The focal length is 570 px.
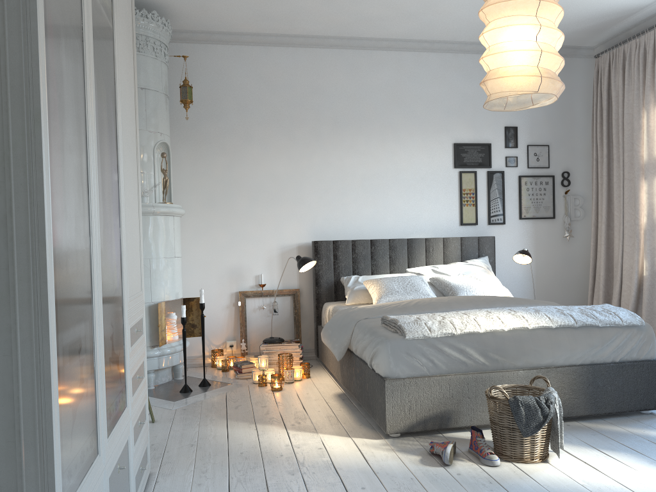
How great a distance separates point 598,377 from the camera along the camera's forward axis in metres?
3.12

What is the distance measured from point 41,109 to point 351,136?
4.09m

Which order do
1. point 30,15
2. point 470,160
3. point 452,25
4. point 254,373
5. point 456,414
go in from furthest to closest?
point 470,160, point 452,25, point 254,373, point 456,414, point 30,15

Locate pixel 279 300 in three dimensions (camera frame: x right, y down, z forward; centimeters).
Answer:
(-42, 39, 499)

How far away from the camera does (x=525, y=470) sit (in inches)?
98.2

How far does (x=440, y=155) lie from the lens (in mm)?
5241

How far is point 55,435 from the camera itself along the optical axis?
117cm

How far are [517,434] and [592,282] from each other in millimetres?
3108

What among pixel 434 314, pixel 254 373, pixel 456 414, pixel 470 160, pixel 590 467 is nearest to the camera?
pixel 590 467

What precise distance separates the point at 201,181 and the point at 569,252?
3530mm

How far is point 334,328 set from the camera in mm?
3863

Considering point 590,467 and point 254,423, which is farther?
point 254,423

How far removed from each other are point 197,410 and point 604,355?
2.41 metres

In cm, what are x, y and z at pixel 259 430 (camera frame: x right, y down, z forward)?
(-38, 96, 313)

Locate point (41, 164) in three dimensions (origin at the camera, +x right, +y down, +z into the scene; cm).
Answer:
(-58, -19, 115)

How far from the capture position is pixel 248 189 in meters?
4.93

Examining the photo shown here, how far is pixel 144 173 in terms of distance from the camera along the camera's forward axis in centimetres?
411

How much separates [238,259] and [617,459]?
3.26m

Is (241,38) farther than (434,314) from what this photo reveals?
Yes

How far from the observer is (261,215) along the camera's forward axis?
4950 millimetres

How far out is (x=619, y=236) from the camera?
490 centimetres

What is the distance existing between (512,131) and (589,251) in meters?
1.40

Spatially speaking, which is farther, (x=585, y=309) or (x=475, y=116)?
(x=475, y=116)
